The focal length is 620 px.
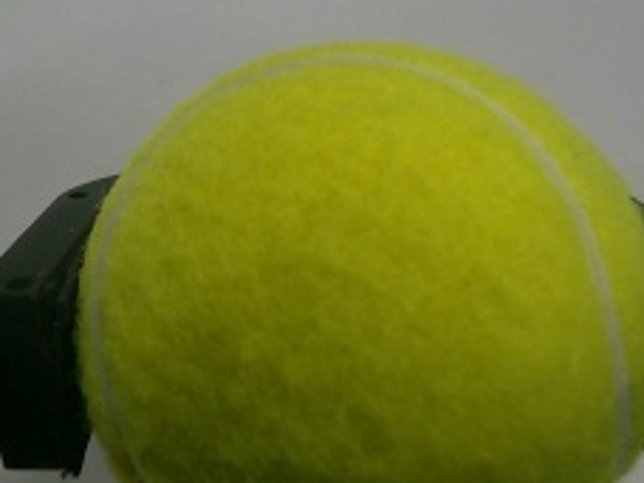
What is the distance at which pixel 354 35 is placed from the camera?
192 mm

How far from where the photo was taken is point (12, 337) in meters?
0.069

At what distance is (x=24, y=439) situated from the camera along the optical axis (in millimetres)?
74

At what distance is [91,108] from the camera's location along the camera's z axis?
15.4cm

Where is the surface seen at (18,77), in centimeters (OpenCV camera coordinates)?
(-7.8, -4.2, 14.9)

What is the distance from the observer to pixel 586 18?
0.763ft

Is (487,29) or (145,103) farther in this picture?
(487,29)

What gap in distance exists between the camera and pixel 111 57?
160mm

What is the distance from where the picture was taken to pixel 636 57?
0.236 meters

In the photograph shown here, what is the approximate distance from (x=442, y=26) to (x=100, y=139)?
12.0cm

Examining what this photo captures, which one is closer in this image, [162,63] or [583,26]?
[162,63]

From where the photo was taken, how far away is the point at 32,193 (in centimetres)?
14.3

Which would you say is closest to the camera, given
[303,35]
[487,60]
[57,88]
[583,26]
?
[57,88]

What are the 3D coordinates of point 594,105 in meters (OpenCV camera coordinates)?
(0.095, -0.048, 0.220)

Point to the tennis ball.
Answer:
(365, 306)

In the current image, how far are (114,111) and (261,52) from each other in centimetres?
4.8

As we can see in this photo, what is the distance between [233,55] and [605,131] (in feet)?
0.435
